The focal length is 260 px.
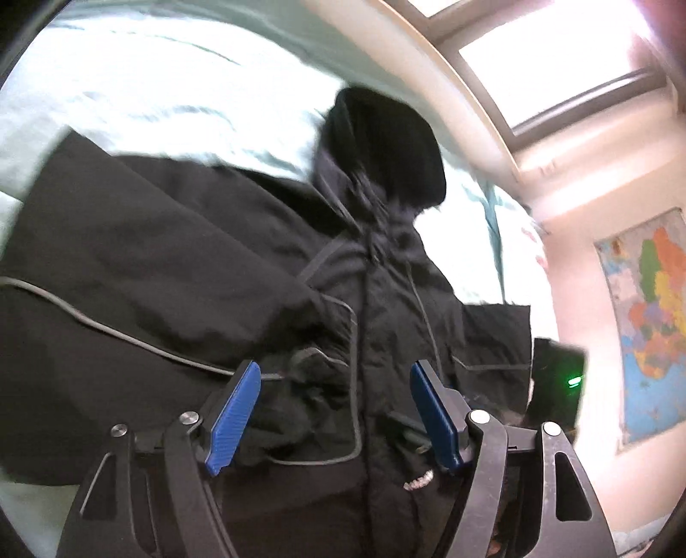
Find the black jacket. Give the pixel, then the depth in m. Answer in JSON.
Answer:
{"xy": [180, 274], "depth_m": 0.156}

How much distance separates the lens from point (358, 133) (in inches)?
12.18

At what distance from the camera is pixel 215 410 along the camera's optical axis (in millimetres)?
75

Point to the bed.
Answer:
[140, 95]

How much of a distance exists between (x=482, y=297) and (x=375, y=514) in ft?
1.870

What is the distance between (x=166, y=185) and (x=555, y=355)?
303 mm

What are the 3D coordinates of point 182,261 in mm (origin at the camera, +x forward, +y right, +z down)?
(159, -108, -22)

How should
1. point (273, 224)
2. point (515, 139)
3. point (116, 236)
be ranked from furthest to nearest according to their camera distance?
point (515, 139), point (273, 224), point (116, 236)

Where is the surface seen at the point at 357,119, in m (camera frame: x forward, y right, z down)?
(0.297, 0.025, -0.230)

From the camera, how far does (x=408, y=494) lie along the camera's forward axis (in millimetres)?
246

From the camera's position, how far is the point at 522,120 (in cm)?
67.5

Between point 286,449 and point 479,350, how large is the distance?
380mm

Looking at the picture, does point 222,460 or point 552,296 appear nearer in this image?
point 222,460

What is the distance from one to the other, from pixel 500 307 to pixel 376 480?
355 mm

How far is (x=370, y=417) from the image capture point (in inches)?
10.02

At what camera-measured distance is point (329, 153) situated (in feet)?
0.961

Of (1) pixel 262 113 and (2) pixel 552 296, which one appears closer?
(1) pixel 262 113

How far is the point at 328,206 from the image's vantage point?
0.877 ft

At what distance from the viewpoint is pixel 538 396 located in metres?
0.139
